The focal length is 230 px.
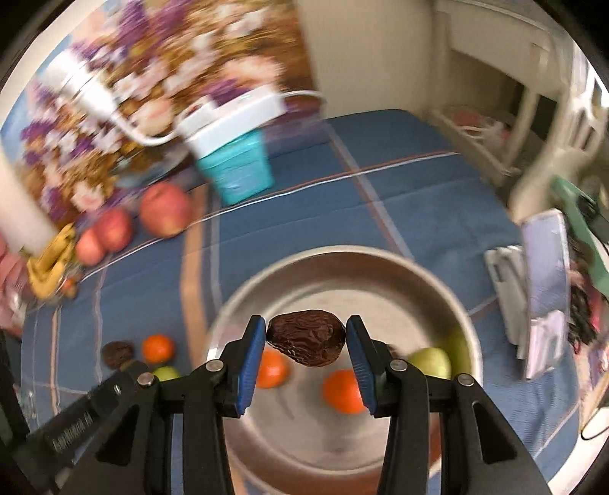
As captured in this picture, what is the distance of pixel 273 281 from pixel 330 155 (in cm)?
21.7

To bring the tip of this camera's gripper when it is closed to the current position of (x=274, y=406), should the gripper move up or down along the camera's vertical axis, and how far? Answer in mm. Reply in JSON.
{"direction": "down", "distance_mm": 92}

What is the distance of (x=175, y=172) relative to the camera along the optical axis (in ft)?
1.021

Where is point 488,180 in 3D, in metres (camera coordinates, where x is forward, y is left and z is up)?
(0.296, -0.324, 0.143)

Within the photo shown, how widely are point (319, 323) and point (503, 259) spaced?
23.0 cm

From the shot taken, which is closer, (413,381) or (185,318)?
(413,381)

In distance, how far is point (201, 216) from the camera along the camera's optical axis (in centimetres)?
30.1

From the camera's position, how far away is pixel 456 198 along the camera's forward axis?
247 millimetres

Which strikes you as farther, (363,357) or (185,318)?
(185,318)

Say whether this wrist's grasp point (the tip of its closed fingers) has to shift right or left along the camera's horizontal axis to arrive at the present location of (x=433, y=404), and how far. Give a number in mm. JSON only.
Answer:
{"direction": "right", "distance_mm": 46}

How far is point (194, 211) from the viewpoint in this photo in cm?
31.0

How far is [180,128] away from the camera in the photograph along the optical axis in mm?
195

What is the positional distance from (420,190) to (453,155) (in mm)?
120

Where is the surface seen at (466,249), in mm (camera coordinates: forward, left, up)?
(214, -181, 14)

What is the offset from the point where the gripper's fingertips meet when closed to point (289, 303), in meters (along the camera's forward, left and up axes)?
(0.089, 0.015, -0.003)

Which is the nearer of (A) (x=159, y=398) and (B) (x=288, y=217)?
(A) (x=159, y=398)

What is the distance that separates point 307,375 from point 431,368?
10.6 centimetres

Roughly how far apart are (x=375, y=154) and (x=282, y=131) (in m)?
0.140

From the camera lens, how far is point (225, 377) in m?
0.073

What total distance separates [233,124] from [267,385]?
26.0 centimetres

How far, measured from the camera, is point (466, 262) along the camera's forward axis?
208 mm

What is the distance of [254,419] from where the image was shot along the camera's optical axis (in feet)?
0.565

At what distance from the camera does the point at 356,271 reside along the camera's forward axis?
0.210 meters

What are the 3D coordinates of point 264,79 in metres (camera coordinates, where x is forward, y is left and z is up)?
(0.239, 0.052, 0.244)

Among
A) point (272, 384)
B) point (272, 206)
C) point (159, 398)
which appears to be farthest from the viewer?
point (272, 206)

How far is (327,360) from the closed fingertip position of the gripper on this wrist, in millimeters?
23

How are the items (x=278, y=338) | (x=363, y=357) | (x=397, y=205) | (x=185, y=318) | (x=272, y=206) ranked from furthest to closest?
(x=272, y=206)
(x=397, y=205)
(x=185, y=318)
(x=278, y=338)
(x=363, y=357)
